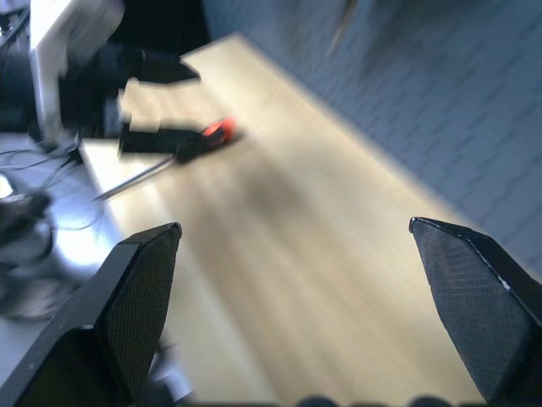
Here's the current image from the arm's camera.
Prompt: Could you work out the distance between the spot at (223, 243) and the spot at (457, 68)?
A: 46 centimetres B: 26 centimetres
Response: B

Prompt: Tell me how far into the scene the spot at (193, 284) sits, measured from the camera.
A: 21 centimetres B: 33 centimetres
Response: B

Prompt: Looking at this photo, would you say the spot at (171, 182) is nearer to the camera than the spot at (522, 137)?
A: Yes B: No
Response: B

